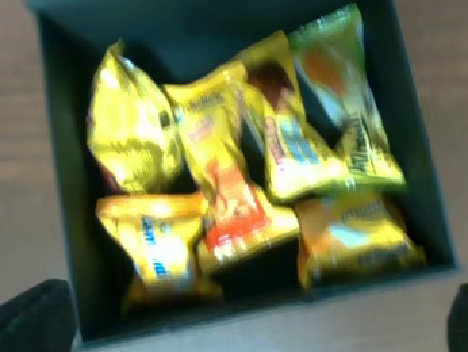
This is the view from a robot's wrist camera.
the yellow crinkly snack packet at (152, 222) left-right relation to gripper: left
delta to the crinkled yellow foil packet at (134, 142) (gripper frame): left: 7.9 cm, down: 4.8 cm, forward: 18.3 cm
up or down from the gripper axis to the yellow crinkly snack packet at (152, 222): down
